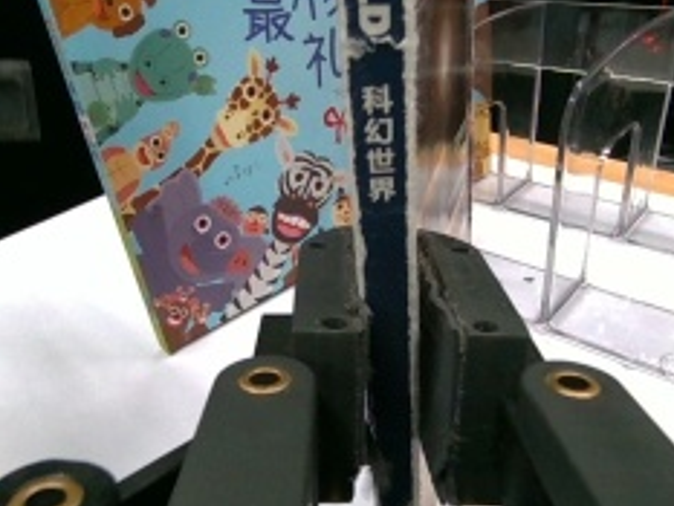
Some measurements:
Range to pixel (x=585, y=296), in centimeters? 33.1 centimeters
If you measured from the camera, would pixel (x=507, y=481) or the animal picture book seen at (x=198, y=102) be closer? pixel (x=507, y=481)
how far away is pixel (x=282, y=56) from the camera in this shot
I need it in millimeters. 317 millimeters
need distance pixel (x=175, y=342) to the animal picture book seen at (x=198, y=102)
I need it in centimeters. 12.3 centimeters
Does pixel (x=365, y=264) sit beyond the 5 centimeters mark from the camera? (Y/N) Y
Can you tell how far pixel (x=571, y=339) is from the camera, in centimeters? 30.8 centimeters
